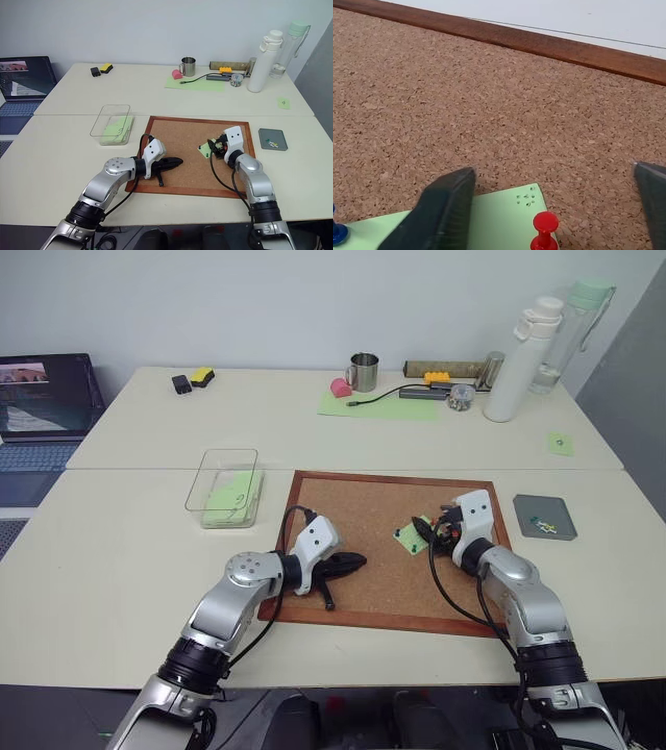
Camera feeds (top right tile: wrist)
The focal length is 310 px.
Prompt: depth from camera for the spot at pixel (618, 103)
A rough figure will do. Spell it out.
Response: Thirteen centimetres

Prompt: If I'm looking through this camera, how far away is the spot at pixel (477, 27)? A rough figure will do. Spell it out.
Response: Nineteen centimetres

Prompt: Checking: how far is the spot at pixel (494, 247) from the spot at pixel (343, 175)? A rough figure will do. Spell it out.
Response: Seven centimetres

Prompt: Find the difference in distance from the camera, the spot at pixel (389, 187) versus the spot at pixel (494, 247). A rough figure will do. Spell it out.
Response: Two centimetres

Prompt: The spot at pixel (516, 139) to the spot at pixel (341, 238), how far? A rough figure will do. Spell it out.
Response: Seven centimetres

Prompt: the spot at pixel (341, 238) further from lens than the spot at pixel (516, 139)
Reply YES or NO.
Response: NO

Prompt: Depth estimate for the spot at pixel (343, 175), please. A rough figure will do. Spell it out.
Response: Twelve centimetres

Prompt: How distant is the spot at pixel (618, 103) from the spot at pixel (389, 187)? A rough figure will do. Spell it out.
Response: Ten centimetres

